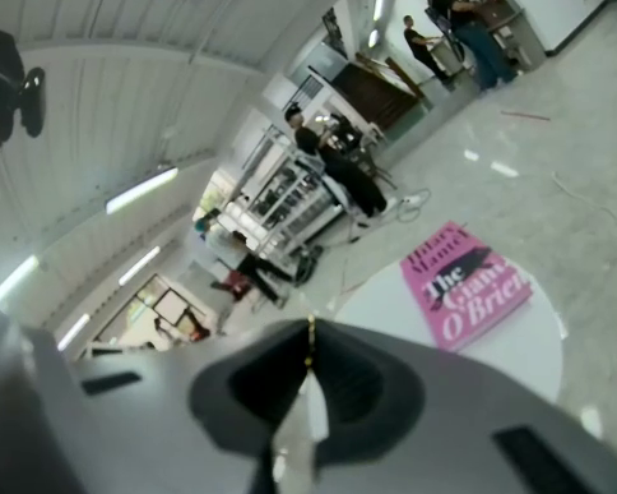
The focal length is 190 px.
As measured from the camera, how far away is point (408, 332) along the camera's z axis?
32.7 centimetres

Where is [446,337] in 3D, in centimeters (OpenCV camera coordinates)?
(20.6, 14.1, 24.0)

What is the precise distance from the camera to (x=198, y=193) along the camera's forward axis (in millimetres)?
4270

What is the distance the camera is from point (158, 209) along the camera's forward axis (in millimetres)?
3454

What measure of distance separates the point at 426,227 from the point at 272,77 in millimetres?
3251

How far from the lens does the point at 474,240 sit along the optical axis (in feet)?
0.952

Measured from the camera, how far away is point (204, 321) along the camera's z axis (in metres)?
5.404

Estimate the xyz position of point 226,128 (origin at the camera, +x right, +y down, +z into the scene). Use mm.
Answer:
(-1633, -2284, 3149)

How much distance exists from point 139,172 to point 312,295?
3007mm

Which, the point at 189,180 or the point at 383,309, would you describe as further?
the point at 189,180

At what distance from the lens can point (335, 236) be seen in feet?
9.339

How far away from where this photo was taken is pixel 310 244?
12.006ft

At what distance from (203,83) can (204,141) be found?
1354 millimetres

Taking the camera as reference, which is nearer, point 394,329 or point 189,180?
point 394,329

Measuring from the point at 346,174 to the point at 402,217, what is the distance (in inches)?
28.61

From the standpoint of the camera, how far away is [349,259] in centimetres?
209.0

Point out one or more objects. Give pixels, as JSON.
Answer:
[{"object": "gold handle", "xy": [311, 345]}]
